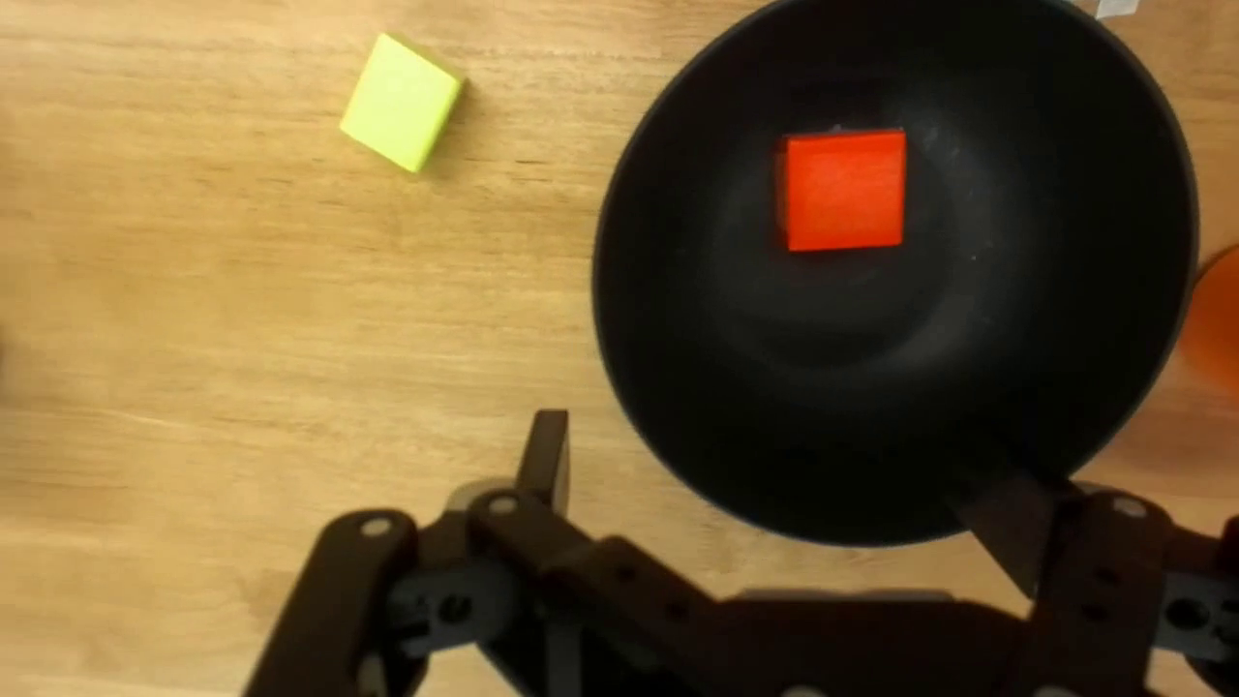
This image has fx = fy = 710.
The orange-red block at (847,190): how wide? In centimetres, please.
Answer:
Roughly 3.9 centimetres
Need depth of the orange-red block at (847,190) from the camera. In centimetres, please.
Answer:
Roughly 23.1 centimetres
